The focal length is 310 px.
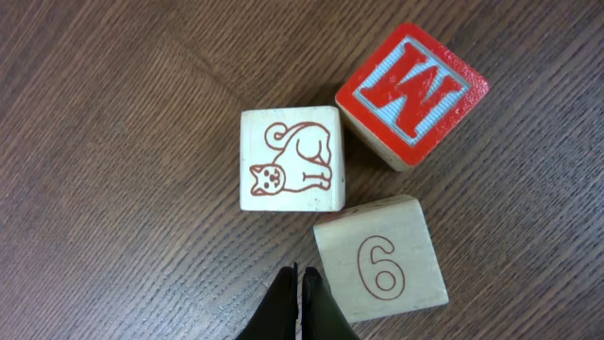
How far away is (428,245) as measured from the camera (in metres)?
0.081

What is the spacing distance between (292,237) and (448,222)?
57 millimetres

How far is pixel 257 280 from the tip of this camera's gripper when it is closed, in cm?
3.2

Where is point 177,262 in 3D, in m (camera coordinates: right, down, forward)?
(-0.051, 0.039, 0.128)

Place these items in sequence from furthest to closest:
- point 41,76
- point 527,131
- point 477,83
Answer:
1. point 41,76
2. point 527,131
3. point 477,83

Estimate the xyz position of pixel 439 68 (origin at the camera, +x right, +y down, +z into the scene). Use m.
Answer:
(0.038, -0.027, 0.083)

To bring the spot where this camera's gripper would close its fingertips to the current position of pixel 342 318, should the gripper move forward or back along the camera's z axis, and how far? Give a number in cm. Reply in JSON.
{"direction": "back", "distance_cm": 3.3}

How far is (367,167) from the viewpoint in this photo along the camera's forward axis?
114 millimetres

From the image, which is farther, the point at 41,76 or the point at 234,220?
the point at 41,76

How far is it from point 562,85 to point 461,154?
0.130ft

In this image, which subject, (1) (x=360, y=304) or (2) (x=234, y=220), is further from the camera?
(2) (x=234, y=220)

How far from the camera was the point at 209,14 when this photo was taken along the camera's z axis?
0.428ft

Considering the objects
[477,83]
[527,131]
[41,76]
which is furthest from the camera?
[41,76]

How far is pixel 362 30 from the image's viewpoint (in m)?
0.117

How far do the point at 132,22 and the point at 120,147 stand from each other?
0.057 meters

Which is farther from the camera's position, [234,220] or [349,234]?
[234,220]

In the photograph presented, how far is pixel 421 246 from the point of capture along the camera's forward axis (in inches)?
3.20

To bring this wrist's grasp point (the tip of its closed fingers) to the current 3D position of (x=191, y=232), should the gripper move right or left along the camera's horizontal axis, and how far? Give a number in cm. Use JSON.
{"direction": "left", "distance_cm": 4.5}

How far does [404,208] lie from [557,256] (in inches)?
2.49

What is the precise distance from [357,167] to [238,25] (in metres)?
0.077

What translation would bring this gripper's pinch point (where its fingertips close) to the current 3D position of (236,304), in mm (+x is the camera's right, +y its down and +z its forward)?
(-25, 19, 27)

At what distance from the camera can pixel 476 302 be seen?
0.105 metres

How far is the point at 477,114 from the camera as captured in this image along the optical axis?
0.354 feet

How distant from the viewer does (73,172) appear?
14.1 cm

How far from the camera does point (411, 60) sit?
0.276 ft

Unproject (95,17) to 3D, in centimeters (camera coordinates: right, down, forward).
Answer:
(-9.5, -7.1, 14.2)
